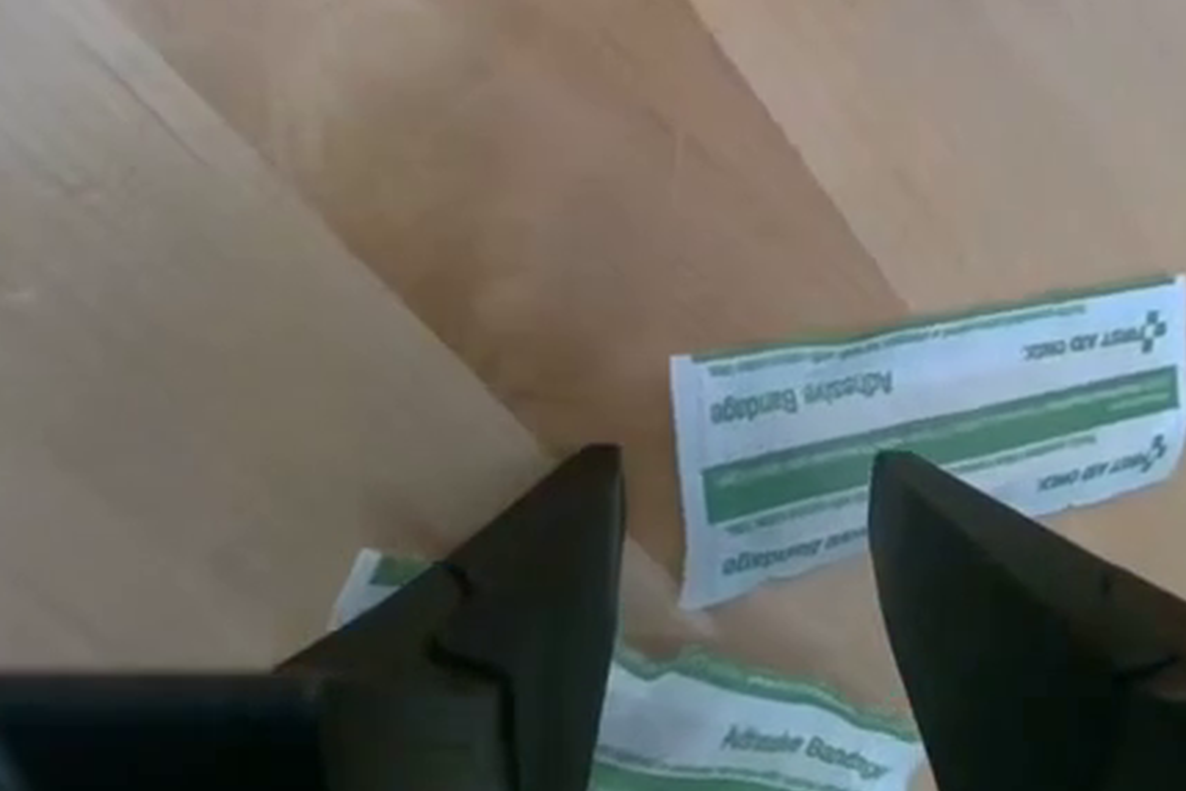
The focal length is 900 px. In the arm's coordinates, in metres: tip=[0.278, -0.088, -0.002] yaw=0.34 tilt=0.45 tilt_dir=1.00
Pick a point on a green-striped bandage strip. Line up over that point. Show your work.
Green-striped bandage strip: at (933, 424)
Spot straight below the gripper: (750, 504)
Offset right in the image ≈ 0.027 m
Offset up in the image ≈ 0.008 m
Image right, in the arm's axes = (cos(yaw), sin(yaw)) = (cos(0.34), sin(0.34)) = (0.943, 0.333)
Image up, in the arm's axes = (-sin(yaw), cos(yaw)) = (-0.333, 0.943)
Move = offset right × image right + offset up × image up = 0.027 × (0.943, 0.333) + 0.008 × (-0.333, 0.943) = (0.023, 0.017) m
Target = tip + move = (0.278, -0.088) + (0.023, 0.017) = (0.301, -0.071) m
Distance to move = √(0.023² + 0.017²) = 0.029 m
Lined up before moving (within 0.02 m)? 0.029 ≥ 0.02, so no
